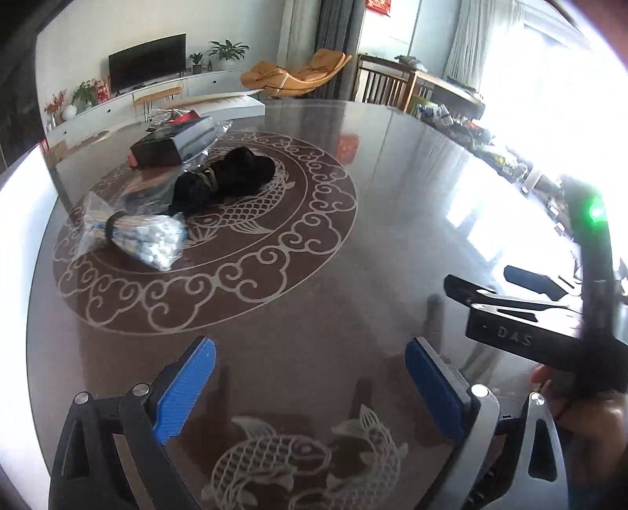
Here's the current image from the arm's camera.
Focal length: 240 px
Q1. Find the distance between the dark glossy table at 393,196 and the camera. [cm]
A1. Looking through the camera, the dark glossy table at 393,196 is about 26.3 cm away.

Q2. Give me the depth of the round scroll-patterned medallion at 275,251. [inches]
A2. The distance from the camera to the round scroll-patterned medallion at 275,251 is 7.4 in.

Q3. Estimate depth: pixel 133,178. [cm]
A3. Seen from the camera, pixel 133,178 lies at a depth of 22.9 cm.

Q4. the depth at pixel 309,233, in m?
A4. The depth of pixel 309,233 is 0.205 m.

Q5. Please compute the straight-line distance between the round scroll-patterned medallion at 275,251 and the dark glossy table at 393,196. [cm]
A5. From the round scroll-patterned medallion at 275,251 to the dark glossy table at 393,196 it is 16.4 cm.

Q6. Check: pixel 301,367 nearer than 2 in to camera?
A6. no

